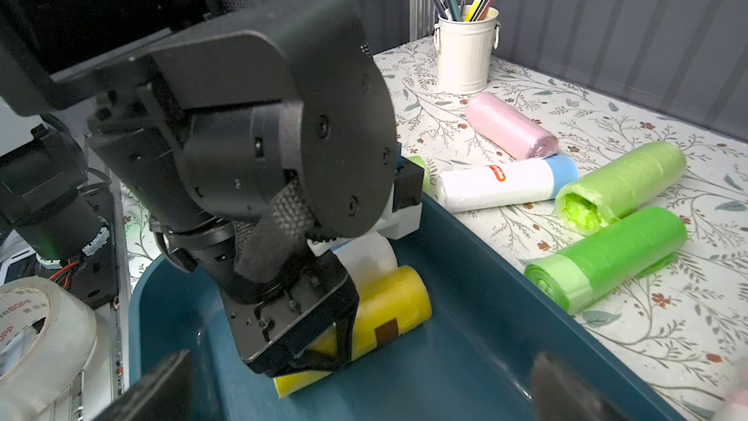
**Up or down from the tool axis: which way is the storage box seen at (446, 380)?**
It's down in the gripper's frame.

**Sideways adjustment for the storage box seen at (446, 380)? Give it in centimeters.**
Around 6.0 cm right.

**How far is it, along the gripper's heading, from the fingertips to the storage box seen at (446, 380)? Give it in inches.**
I'd say 4.1 in.

